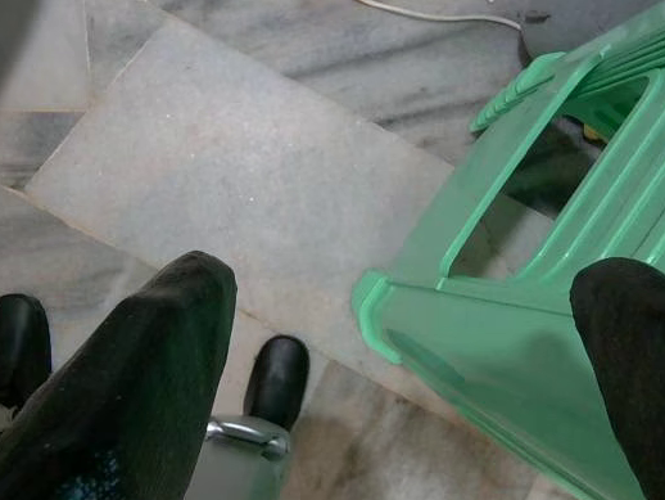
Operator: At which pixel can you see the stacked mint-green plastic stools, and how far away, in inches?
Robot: (620, 196), 11.6 in
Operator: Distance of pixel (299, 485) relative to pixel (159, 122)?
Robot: I'd say 19.2 in.
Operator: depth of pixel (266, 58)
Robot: Roughly 26.2 in.
